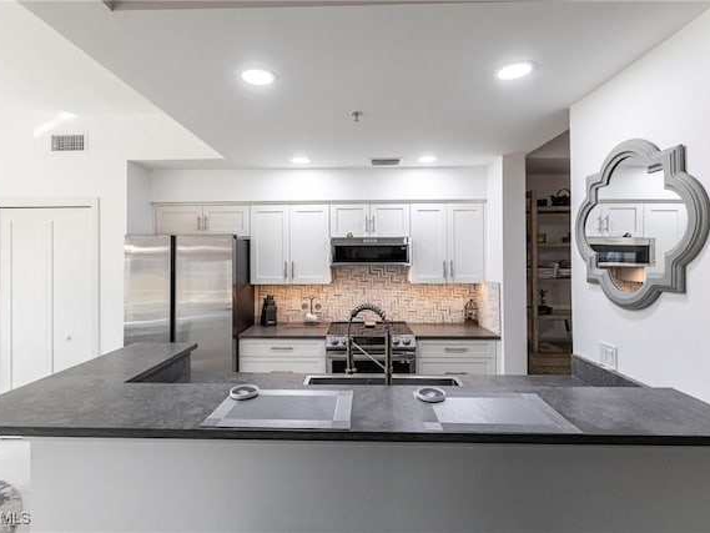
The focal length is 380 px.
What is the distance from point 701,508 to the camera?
1.24 metres

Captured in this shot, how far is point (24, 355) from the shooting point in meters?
3.23

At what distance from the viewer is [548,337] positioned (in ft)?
13.9

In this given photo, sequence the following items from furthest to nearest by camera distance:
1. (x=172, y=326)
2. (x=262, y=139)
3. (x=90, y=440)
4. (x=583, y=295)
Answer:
(x=172, y=326), (x=262, y=139), (x=583, y=295), (x=90, y=440)

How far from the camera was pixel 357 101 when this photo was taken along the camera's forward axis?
2056 millimetres

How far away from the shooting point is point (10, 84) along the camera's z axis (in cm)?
263

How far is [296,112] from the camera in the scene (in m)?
2.21

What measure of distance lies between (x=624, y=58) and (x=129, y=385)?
2.48 meters

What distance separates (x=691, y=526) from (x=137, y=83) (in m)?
2.78

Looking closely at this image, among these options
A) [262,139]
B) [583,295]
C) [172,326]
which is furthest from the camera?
[172,326]

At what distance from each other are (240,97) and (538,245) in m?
3.21

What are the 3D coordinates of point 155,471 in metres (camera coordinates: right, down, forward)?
(-0.68, 0.69, 1.25)

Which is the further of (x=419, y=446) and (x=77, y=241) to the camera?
(x=77, y=241)

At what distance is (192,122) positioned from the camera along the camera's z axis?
234 centimetres

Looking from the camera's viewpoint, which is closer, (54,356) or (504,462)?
(504,462)

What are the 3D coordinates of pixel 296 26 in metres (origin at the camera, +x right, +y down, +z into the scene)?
(-0.22, -0.89, 1.38)

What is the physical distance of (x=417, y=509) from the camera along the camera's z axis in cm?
126

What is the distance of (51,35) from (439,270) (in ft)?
10.8

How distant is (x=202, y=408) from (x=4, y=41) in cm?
248

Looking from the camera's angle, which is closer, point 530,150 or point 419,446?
point 419,446

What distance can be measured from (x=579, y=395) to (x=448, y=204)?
2.52m

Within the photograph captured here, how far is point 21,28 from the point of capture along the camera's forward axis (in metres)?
2.01

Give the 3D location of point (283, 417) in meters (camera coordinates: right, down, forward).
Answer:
(-0.24, 0.50, 1.24)
